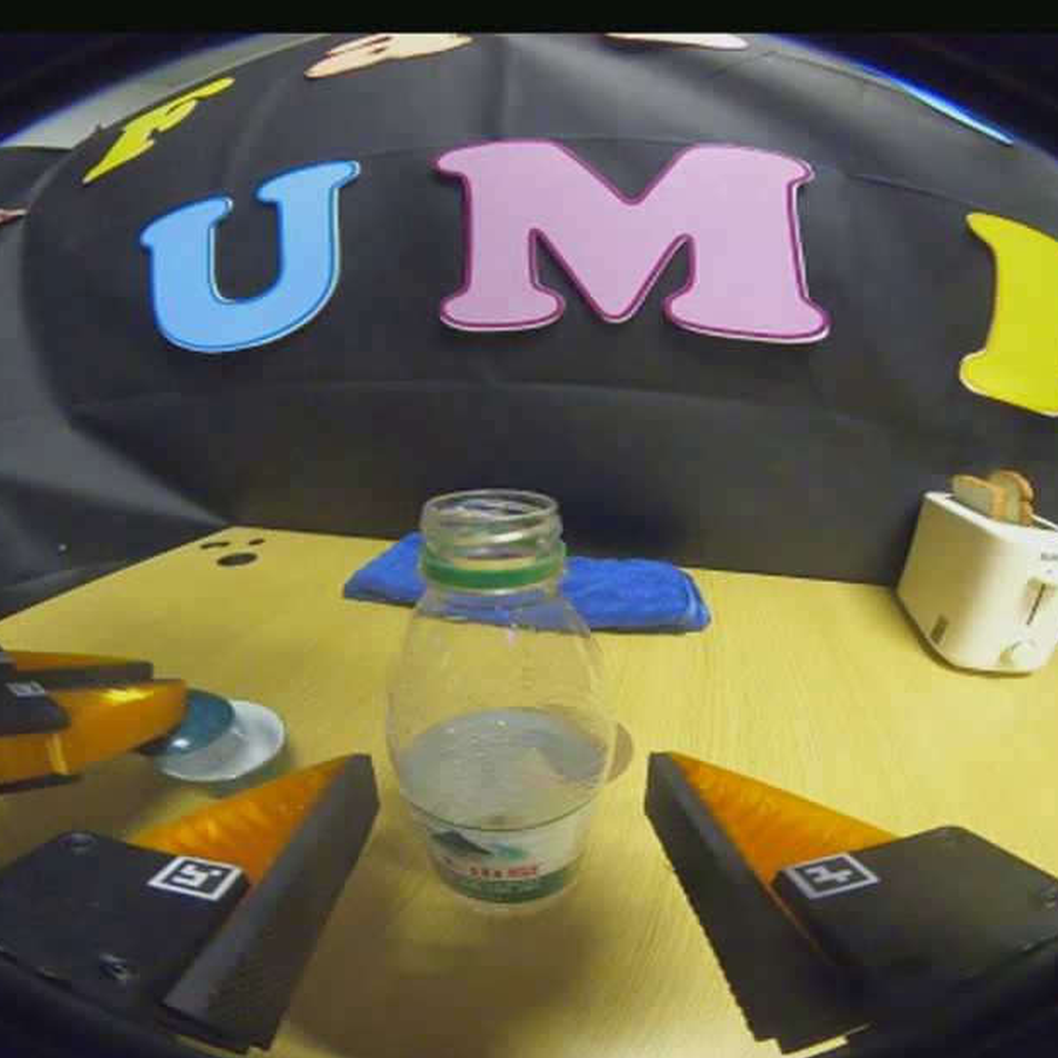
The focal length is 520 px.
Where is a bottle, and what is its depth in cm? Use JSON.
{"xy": [497, 720], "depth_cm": 13.7}
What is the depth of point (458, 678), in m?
0.137
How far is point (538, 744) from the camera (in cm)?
14.0
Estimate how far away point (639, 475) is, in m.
0.534
